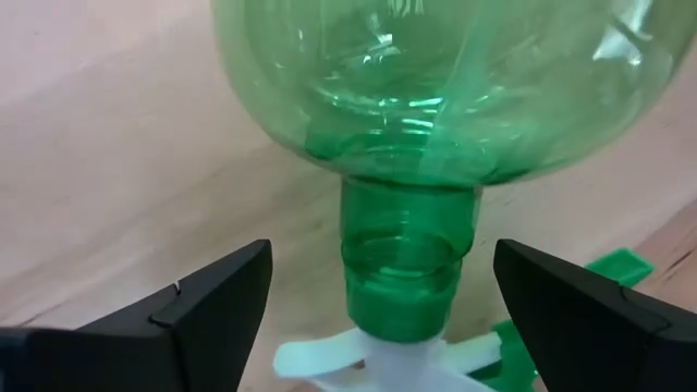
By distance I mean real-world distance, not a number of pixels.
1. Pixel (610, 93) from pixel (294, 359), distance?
143 millimetres.
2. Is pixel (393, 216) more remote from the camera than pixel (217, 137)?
No.
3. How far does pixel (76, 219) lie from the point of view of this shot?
107 millimetres.
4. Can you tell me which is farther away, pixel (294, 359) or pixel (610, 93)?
Pixel (610, 93).
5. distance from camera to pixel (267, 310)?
115 millimetres.
